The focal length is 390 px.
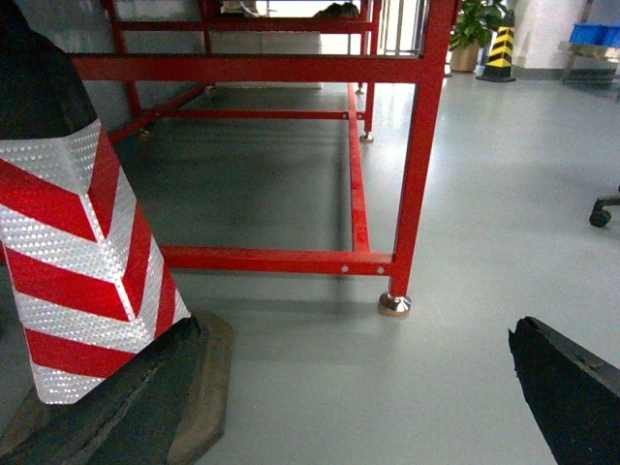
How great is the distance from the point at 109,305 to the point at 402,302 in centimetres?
63.7

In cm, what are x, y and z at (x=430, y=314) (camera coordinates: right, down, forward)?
(27.8, 18.0, 94.3)

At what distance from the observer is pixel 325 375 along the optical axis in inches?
31.11

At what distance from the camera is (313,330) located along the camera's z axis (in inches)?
35.30

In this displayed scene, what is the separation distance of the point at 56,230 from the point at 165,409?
517 millimetres

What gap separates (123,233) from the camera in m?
0.567

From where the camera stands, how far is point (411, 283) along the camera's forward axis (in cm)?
104.9

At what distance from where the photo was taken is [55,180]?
47.7cm

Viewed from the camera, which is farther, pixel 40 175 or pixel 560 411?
pixel 40 175

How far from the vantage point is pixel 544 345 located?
83 mm

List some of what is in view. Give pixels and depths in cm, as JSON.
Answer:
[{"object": "red-and-white traffic cone", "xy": [77, 262], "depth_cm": 52.3}, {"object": "chair castor", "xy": [603, 215], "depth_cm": 130.1}]

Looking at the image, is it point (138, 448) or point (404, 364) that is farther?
point (404, 364)

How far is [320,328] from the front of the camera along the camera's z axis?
903 millimetres

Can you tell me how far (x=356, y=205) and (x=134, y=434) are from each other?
106.9cm

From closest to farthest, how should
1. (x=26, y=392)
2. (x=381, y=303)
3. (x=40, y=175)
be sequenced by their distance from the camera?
(x=40, y=175)
(x=26, y=392)
(x=381, y=303)

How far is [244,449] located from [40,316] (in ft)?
1.254

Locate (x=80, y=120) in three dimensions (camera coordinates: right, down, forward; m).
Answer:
(-0.301, -0.154, 0.493)

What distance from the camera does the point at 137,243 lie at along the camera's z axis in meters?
0.602
